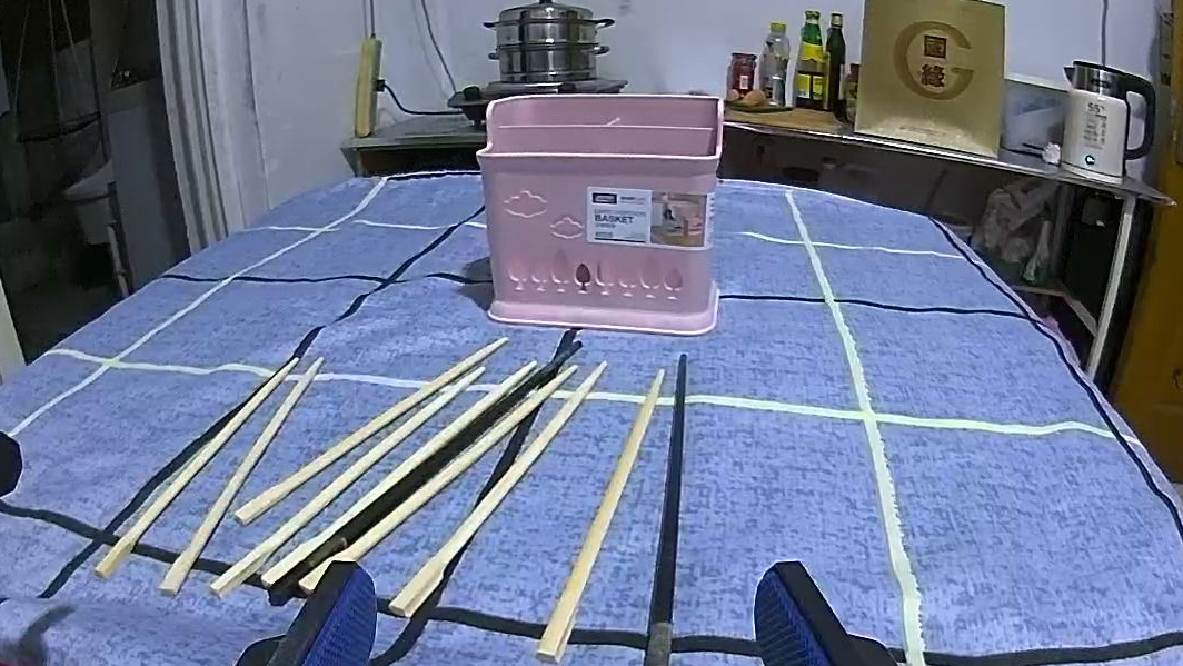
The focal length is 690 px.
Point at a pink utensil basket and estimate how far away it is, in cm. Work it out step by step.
Location: (598, 188)
Endpoints: (486, 209), (711, 216)
Size in pixels = √((711 - 486)² + (216 - 209)²) = 225 px
Physical size ≈ 13.8 cm
Depth = focal length × physical size / size in pixels = 690 × 13.8 / 225 = 42.3 cm
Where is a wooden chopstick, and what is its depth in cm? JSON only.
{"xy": [450, 549], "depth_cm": 25.1}
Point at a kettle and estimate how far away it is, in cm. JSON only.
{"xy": [1099, 113], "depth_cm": 93.7}
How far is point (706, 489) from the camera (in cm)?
27.9
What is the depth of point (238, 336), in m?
0.443
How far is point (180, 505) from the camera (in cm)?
28.0
